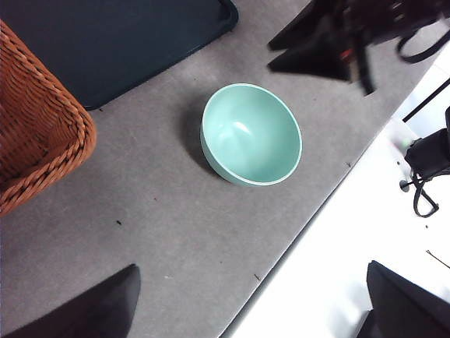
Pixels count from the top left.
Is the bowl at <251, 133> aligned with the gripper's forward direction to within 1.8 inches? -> yes
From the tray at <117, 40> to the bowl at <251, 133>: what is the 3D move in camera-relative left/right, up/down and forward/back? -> 5.9 inches to the right, 3.9 inches down, 1.7 inches forward
